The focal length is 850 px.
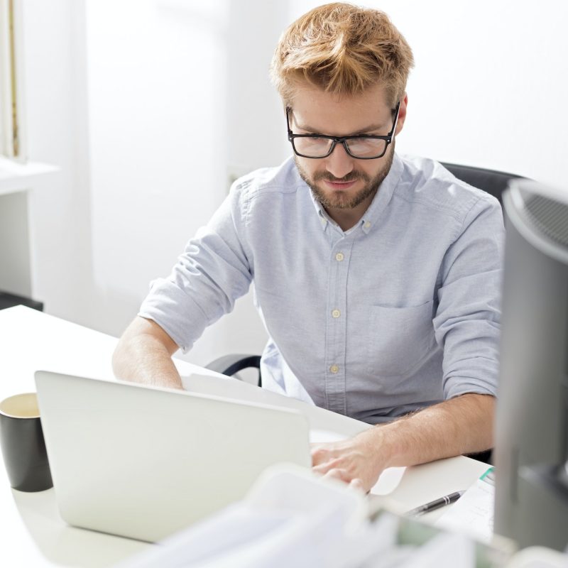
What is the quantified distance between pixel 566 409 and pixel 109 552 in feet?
1.94

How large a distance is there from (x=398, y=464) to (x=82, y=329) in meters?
0.75

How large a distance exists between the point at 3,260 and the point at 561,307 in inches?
91.6

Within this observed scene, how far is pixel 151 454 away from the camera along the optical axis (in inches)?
37.7

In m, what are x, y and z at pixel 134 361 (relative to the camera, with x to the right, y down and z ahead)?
(-0.25, 0.13, 1.43)

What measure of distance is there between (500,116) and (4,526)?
156 centimetres

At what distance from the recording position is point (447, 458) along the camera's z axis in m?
1.23

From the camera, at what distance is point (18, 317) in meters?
1.73

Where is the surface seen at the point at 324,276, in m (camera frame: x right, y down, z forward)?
(0.08, -0.01, 1.62)

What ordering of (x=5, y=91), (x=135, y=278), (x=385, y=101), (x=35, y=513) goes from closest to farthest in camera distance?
(x=35, y=513)
(x=385, y=101)
(x=5, y=91)
(x=135, y=278)

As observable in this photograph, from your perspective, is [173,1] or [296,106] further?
[173,1]

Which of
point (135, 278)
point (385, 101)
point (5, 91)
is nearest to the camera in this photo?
point (385, 101)

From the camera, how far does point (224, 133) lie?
263 centimetres

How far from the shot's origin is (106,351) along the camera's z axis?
157 cm

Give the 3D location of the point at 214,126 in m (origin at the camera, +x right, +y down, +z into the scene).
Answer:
(-0.22, -0.49, 2.64)

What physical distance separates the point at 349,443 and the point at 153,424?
12.7 inches

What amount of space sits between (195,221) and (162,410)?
6.18 feet

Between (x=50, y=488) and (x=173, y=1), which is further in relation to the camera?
(x=173, y=1)

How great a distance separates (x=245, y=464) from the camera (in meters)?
0.93

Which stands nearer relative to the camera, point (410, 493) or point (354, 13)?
point (410, 493)

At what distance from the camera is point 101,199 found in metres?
3.07

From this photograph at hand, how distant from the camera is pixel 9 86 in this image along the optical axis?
8.24 feet

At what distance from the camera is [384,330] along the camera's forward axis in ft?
5.17
